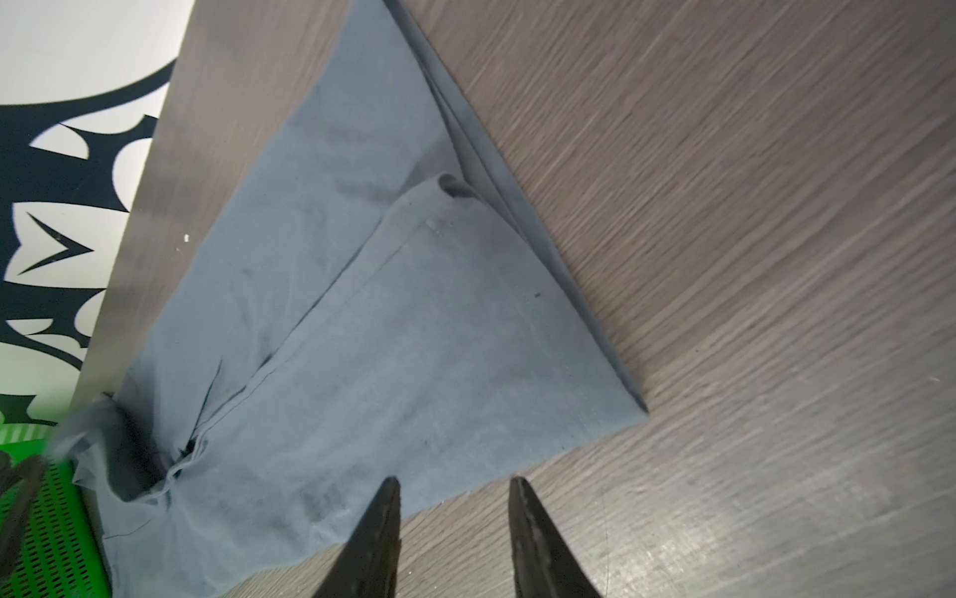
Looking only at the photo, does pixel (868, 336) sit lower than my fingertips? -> no
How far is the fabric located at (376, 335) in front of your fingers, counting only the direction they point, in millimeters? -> 106
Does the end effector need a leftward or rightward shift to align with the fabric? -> left
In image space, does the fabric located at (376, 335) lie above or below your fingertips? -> above
